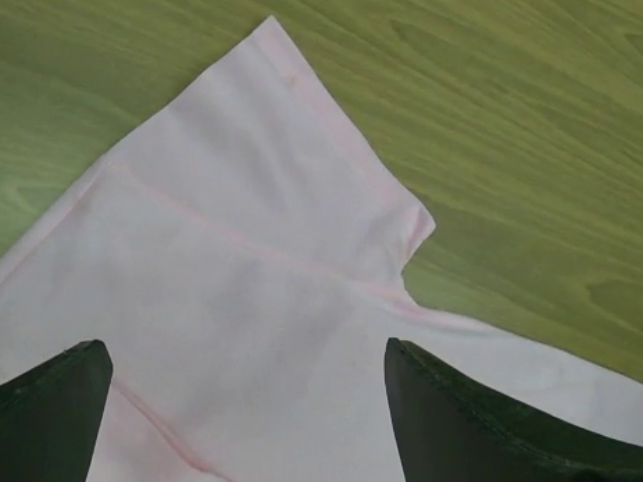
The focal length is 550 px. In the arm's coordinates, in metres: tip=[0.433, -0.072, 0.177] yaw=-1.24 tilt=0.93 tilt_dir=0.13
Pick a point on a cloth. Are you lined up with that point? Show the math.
Cloth: at (234, 245)
Spot straight below the gripper: (181, 323)
Error right in the picture ≈ 0.029 m
Error up in the picture ≈ 0.044 m
Picture right, in the arm's axes = (cos(yaw), sin(yaw)) = (cos(-1.24), sin(-1.24)) = (0.325, -0.946)
Picture up, in the arm's axes = (-sin(yaw), cos(yaw)) = (0.946, 0.325)
Move = error right × picture right + error up × picture up = 0.029 × (0.325, -0.946) + 0.044 × (0.946, 0.325) = (0.051, -0.013) m
New position = tip + move = (0.433, -0.072) + (0.051, -0.013) = (0.484, -0.085) m
Distance to move = √(0.051² + (-0.013)²) = 0.053 m
Lined up (within 0.02 m)? 0.053 ≥ 0.02, so no
